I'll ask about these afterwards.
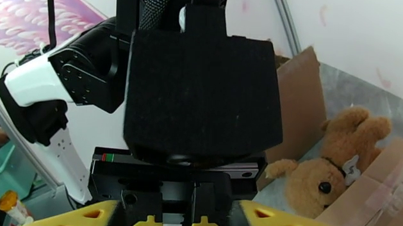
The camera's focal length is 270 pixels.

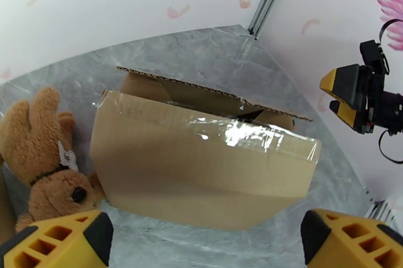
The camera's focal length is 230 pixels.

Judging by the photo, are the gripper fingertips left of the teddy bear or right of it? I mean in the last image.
right
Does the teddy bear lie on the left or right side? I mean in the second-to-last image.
right
